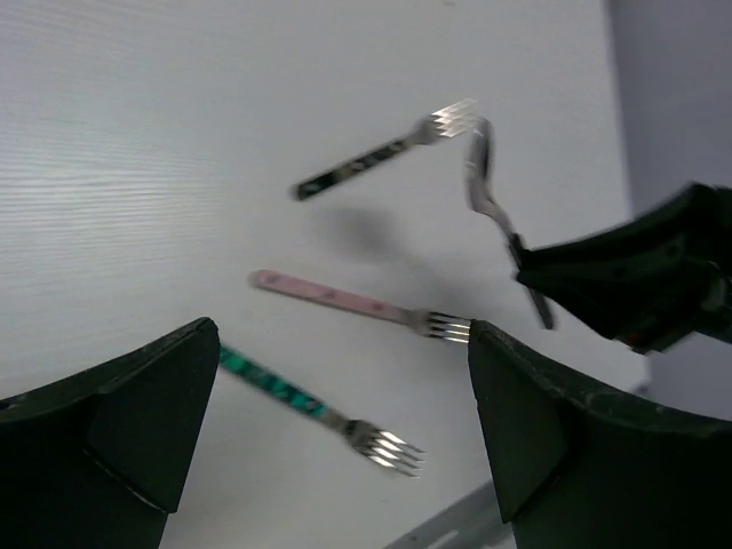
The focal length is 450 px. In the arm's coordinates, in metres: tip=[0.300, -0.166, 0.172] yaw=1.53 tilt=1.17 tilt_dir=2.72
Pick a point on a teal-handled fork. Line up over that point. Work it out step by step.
Teal-handled fork: at (372, 440)
Where the gripper would land: (176, 334)
Offset right in the image: about 0.156 m
Offset up in the image: about -0.083 m
Image right, in the arm's axes = (cos(yaw), sin(yaw)) = (cos(1.53), sin(1.53)) = (0.041, 0.999)
Image up, in the arm's axes = (-sin(yaw), cos(yaw)) = (-0.999, 0.041)
Move = offset right * image right + offset up * image up = 0.156 * (0.041, 0.999) + (-0.083) * (-0.999, 0.041) = (0.089, 0.152) m
New position = tip + move = (0.300, -0.166) + (0.089, 0.152) = (0.389, -0.014) m
Length of the move = sqrt(0.089^2 + 0.152^2) = 0.176 m
Lined up already (within 0.02 m)? 0.176 >= 0.02, so no
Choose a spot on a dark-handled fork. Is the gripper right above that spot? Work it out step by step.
Dark-handled fork: at (451, 120)
Where the gripper would land: (176, 334)
Offset right in the image: about 0.247 m
Offset up in the image: about 0.210 m
Image right, in the arm's axes = (cos(yaw), sin(yaw)) = (cos(1.53), sin(1.53)) = (0.041, 0.999)
Image up, in the arm's axes = (-sin(yaw), cos(yaw)) = (-0.999, 0.041)
Move = offset right * image right + offset up * image up = 0.247 * (0.041, 0.999) + 0.210 * (-0.999, 0.041) = (-0.200, 0.255) m
New position = tip + move = (0.300, -0.166) + (-0.200, 0.255) = (0.100, 0.089) m
Length of the move = sqrt((-0.200)^2 + 0.255^2) = 0.324 m
Lined up (within 0.02 m)? 0.324 >= 0.02, so no
